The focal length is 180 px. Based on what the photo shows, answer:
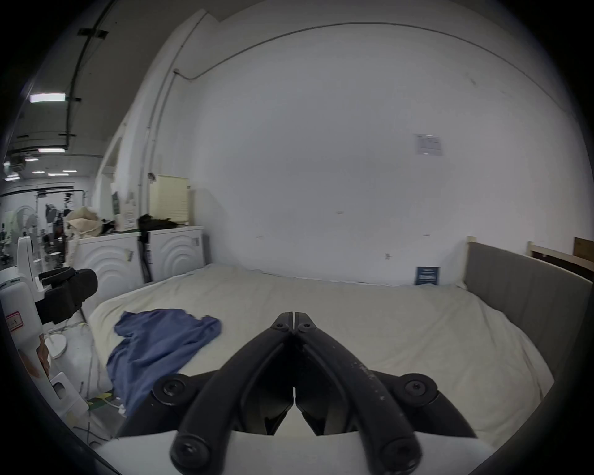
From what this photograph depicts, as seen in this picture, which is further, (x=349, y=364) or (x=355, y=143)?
(x=355, y=143)

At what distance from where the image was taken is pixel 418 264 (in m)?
0.997

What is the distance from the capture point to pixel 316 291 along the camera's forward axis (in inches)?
37.41

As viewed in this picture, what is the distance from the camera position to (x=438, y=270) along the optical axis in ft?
3.079

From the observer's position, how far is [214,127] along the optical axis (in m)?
1.511

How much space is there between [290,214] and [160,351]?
3.741 feet

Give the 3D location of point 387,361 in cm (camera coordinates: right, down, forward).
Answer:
(26.4, 36.0, 38.4)

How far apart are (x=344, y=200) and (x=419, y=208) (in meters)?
0.518

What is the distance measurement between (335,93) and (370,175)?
740 millimetres

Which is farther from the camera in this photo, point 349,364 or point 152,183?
point 152,183

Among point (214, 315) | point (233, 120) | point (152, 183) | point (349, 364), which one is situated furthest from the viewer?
point (233, 120)

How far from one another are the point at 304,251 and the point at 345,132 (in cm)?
92.5

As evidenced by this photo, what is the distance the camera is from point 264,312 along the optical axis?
2.310 ft

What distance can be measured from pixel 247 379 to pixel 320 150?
4.338 feet

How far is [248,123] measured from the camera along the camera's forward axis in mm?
1354

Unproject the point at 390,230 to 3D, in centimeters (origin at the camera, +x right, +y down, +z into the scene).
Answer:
(61.2, -5.0, 105.4)

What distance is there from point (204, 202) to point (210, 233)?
0.335m

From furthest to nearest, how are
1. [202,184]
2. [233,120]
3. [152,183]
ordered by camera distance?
1. [202,184]
2. [233,120]
3. [152,183]

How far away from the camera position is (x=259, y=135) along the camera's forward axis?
1325 millimetres

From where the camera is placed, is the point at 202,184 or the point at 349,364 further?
the point at 202,184

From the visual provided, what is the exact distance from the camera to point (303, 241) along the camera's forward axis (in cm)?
127.8

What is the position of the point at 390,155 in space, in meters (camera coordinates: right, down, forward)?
(0.630, -0.559, 0.996)

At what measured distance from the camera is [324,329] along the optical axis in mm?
588
